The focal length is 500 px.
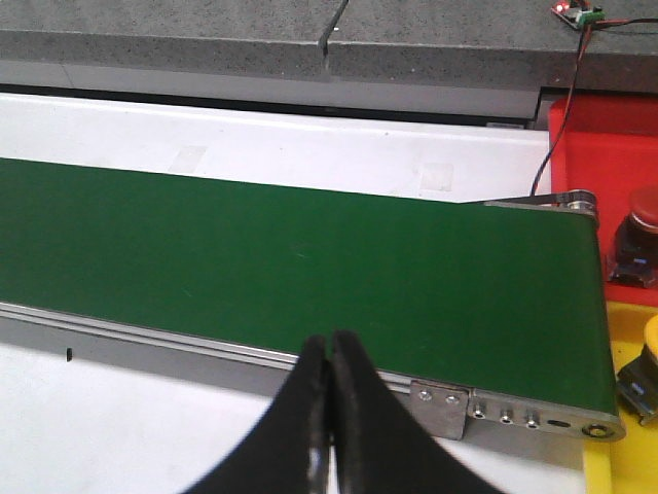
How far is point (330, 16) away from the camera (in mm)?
560

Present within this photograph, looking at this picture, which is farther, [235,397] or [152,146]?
[152,146]

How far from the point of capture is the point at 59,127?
0.645m

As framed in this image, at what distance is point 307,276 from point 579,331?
0.173 metres

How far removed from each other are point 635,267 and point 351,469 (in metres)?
0.387

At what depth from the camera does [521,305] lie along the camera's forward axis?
12.60 inches

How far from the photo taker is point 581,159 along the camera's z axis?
0.502m

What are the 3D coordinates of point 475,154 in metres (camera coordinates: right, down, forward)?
(0.155, -0.083, 0.527)

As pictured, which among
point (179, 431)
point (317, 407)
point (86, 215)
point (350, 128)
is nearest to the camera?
point (317, 407)

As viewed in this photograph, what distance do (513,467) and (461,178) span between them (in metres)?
0.274

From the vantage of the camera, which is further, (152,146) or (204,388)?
(152,146)

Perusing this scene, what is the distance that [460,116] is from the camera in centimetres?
56.5

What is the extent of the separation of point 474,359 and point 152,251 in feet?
0.800

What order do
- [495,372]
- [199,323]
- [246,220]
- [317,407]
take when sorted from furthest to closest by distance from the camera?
[246,220]
[199,323]
[495,372]
[317,407]

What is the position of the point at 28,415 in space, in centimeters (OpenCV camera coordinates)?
(-22.4, 13.5, 38.3)

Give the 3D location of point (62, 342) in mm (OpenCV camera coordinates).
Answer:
(-220, 89, 426)

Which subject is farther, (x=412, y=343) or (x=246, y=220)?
(x=246, y=220)

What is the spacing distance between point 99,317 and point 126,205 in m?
0.112

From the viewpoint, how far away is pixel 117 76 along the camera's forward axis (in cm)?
64.8

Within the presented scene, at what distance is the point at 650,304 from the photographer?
35.6cm

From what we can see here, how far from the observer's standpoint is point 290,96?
0.602 m

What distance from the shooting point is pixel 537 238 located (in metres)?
0.354
